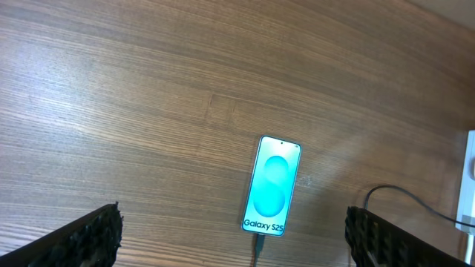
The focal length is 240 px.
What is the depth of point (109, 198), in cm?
31.9
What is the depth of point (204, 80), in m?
0.360
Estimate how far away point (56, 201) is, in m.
0.303
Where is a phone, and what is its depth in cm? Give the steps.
Position in the image: (277, 158)
Edges: (261, 233), (281, 139)
Span in pixels = √((281 - 261)² + (233 - 139)²) = 96 px
Real span ≈ 14.6 cm
Distance = focal length · real span / span in pixels = 240 · 14.6 / 96 = 36.5 cm
